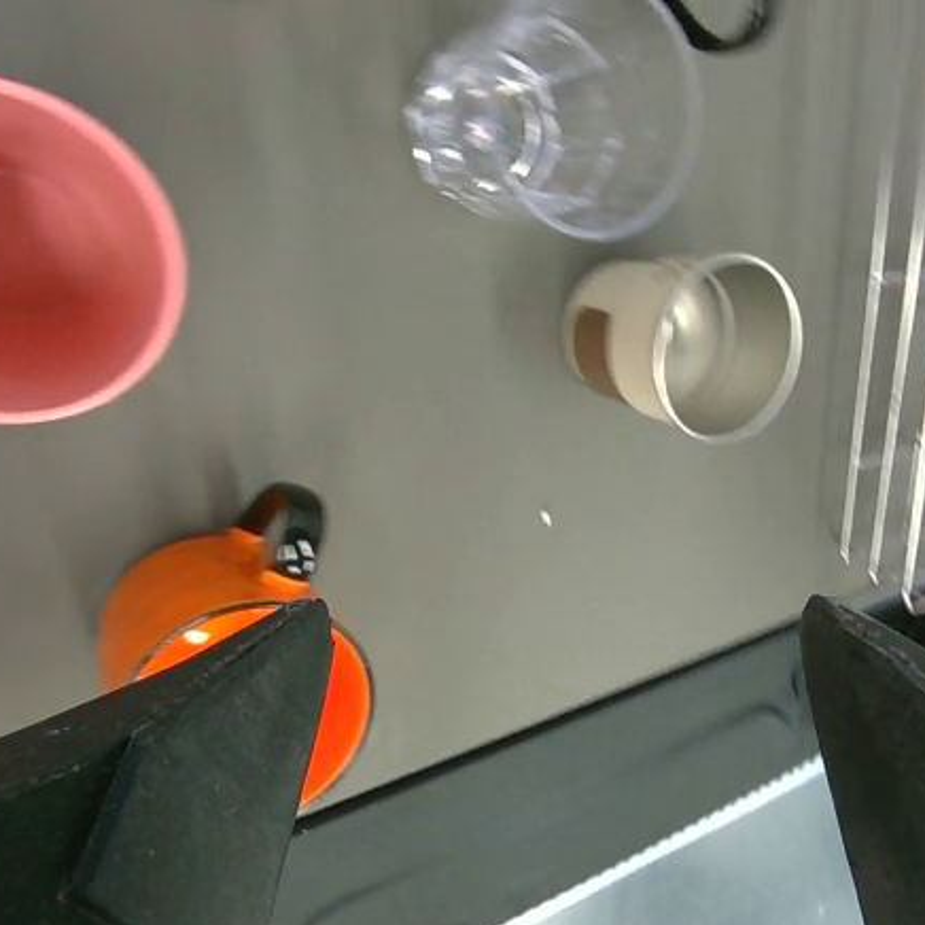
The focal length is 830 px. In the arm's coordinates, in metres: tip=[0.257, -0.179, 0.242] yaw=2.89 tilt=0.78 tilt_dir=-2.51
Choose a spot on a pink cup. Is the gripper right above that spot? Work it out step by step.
Pink cup: pixel (26, 249)
Where the gripper would land: (273, 420)
Offset right in the picture ≈ -0.075 m
Offset up in the picture ≈ 0.067 m
Picture right, in the arm's axes = (cos(yaw), sin(yaw)) = (cos(2.89), sin(2.89)) = (-0.969, 0.249)
Picture up, in the arm's axes = (-sin(yaw), cos(yaw)) = (-0.249, -0.969)
Move = offset right × picture right + offset up × picture up = -0.075 × (-0.969, 0.249) + 0.067 × (-0.249, -0.969) = (0.056, -0.084) m
Goal = tip + move = (0.257, -0.179) + (0.056, -0.084) = (0.313, -0.263) m
Distance to move = √(0.056² + (-0.084)²) = 0.101 m
Lined up (within 0.02 m)? 0.101 ≥ 0.02, so no
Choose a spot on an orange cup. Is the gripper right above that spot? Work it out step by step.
Orange cup: pixel (196, 592)
Where the gripper would land: (273, 420)
Offset right in the picture ≈ -0.043 m
Offset up in the picture ≈ -0.045 m
Picture right, in the arm's axes = (cos(yaw), sin(yaw)) = (cos(2.89), sin(2.89)) = (-0.969, 0.249)
Picture up, in the arm's axes = (-sin(yaw), cos(yaw)) = (-0.249, -0.969)
Move = offset right × picture right + offset up × picture up = -0.043 × (-0.969, 0.249) + (-0.045) × (-0.249, -0.969) = (0.053, 0.033) m
Goal = tip + move = (0.257, -0.179) + (0.053, 0.033) = (0.310, -0.146) m
Distance to move = √(0.053² + 0.033²) = 0.062 m
Lined up (within 0.02 m)? 0.062 ≥ 0.02, so no
